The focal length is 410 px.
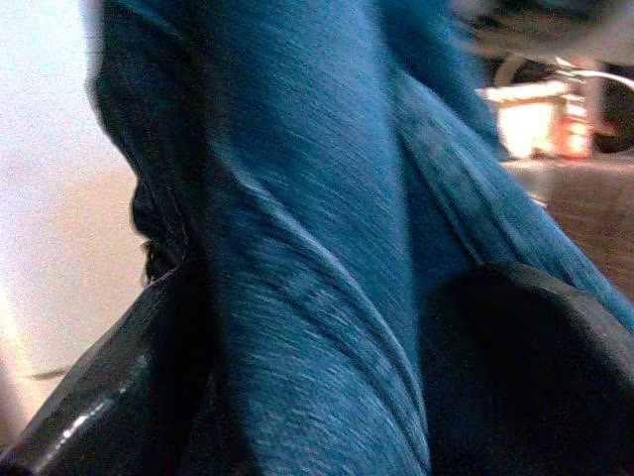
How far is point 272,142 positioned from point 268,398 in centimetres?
3.7

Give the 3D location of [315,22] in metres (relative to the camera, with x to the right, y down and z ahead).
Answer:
(-0.001, -0.035, 0.063)

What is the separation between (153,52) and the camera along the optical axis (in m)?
0.080

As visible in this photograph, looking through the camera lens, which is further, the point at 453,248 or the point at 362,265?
the point at 453,248

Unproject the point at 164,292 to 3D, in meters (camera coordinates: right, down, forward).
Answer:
(-0.028, 0.009, 0.071)

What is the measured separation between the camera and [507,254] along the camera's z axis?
3.56 inches

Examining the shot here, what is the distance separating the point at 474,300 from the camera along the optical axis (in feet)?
0.281

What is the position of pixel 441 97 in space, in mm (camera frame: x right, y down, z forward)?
(31, -36, 101)

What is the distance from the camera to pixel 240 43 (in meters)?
0.062

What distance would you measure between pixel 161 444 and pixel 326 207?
45 mm

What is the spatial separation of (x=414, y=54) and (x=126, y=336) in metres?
0.089

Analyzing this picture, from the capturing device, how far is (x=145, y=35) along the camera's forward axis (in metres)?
0.079

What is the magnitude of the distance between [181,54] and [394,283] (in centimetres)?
5.9

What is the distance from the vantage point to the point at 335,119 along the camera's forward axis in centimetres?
6.4

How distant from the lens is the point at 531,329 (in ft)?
0.232

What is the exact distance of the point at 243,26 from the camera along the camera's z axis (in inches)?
2.44

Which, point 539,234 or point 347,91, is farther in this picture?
point 539,234

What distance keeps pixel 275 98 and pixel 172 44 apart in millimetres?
32

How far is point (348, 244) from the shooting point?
0.062 metres

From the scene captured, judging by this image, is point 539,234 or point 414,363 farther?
point 539,234
